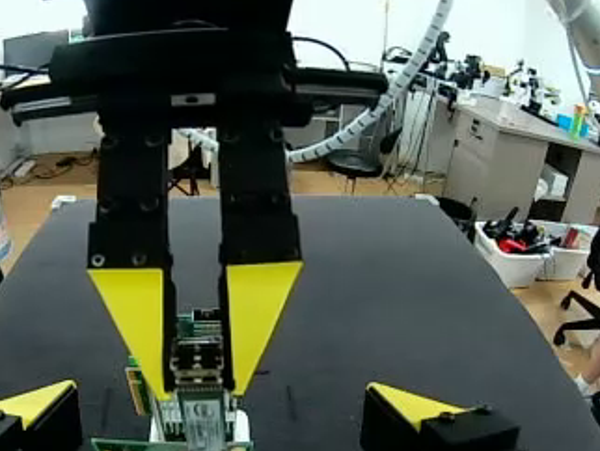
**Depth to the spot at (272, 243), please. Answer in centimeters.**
10.6 cm.

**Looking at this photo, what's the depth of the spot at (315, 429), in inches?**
11.8 in.

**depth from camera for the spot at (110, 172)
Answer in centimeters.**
10.8 cm.

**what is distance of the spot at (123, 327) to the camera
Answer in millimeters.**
92 mm.

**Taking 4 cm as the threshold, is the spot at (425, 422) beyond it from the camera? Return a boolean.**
True

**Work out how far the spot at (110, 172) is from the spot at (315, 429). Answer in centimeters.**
27.9 cm.

